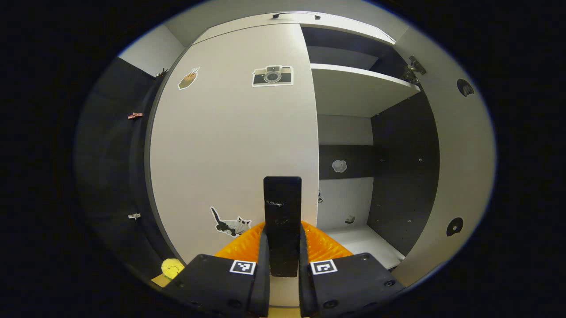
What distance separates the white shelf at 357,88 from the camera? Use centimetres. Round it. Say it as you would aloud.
twenty-four centimetres
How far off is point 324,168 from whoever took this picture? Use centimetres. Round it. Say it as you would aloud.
forty-seven centimetres
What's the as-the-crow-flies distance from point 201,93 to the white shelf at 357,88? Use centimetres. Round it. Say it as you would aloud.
twenty-nine centimetres
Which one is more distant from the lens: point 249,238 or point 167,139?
point 167,139
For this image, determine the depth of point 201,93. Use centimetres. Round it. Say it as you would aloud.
fifteen centimetres
